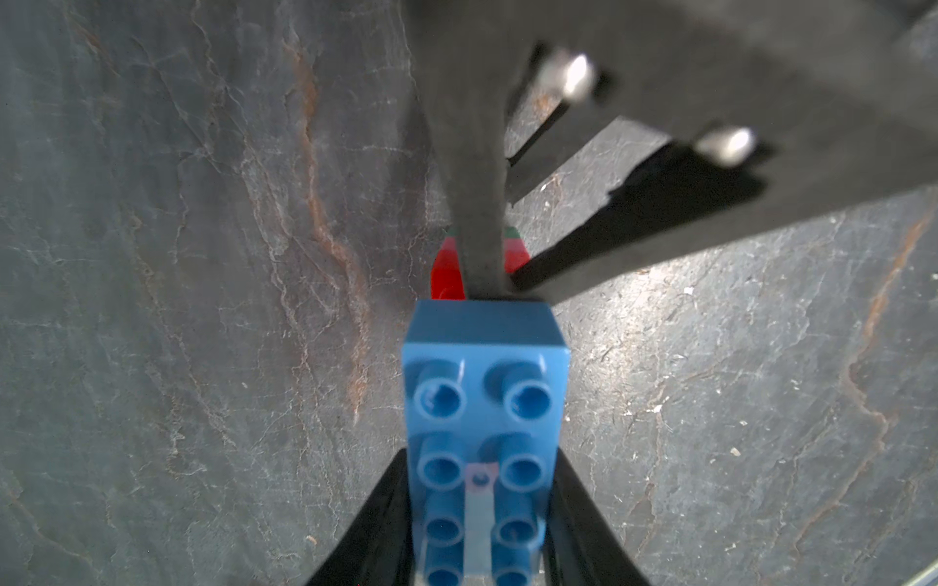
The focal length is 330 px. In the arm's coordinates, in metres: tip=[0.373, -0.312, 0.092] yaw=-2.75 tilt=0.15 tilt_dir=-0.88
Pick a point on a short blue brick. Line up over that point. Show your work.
Short blue brick: pixel (483, 355)
Where the gripper would land: (473, 471)
Gap right in the picture ≈ 0.003 m
Gap up in the picture ≈ 0.046 m
Picture right, in the arm's axes = (cos(yaw), sin(yaw)) = (cos(-2.75), sin(-2.75)) = (-0.924, -0.382)
Picture up, in the arm's axes = (-sin(yaw), cos(yaw)) = (0.382, -0.924)
Move = gap right × picture right + gap up × picture up = 0.003 × (-0.924, -0.382) + 0.046 × (0.382, -0.924) = (0.015, -0.044) m
Target = tip + move = (0.373, -0.312) + (0.015, -0.044) = (0.388, -0.356) m
Length of the move = √(0.015² + (-0.044)²) = 0.046 m
Lined up before moving (within 0.02 m)? 0.046 ≥ 0.02, so no
